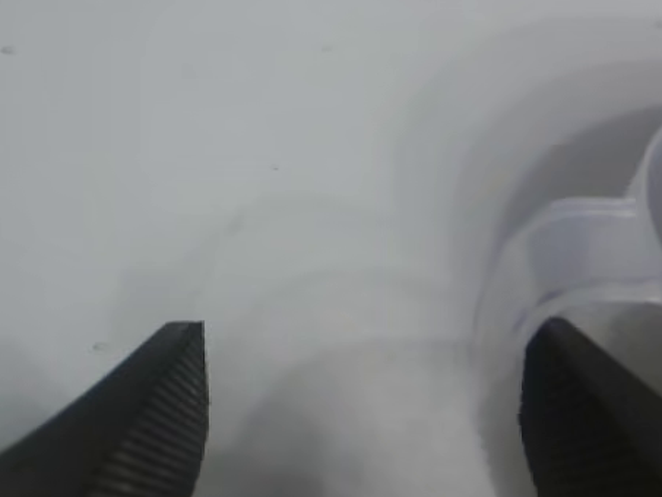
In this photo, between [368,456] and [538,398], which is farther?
[368,456]

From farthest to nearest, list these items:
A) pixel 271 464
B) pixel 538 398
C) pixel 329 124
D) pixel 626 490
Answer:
pixel 329 124 > pixel 271 464 > pixel 538 398 > pixel 626 490

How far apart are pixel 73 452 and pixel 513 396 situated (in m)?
0.130

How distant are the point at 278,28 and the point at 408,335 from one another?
5.32 inches

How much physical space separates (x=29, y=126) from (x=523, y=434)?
174 mm

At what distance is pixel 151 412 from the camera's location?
0.097m

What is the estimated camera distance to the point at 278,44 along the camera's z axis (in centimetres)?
26.9

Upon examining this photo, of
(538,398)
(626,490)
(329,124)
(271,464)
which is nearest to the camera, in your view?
(626,490)

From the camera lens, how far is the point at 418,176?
0.771 ft

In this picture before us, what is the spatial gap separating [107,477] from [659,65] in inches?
10.80

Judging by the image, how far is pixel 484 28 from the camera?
29.1cm

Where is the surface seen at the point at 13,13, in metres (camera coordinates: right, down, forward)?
(-0.109, -0.081, 0.263)

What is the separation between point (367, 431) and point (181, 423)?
78mm

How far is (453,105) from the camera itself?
25.9 cm

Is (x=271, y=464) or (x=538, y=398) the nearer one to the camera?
(x=538, y=398)

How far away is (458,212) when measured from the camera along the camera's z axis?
0.744 feet

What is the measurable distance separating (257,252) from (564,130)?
0.391 ft

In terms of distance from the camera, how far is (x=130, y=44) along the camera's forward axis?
26.0 cm

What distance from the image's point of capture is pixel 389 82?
0.263 meters

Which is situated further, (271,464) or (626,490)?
(271,464)

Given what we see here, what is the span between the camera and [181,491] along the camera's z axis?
113 millimetres

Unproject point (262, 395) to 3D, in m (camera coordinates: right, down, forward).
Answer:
(-0.016, 0.035, 0.184)

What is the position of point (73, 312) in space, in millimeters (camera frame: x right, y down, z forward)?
(-63, 15, 193)
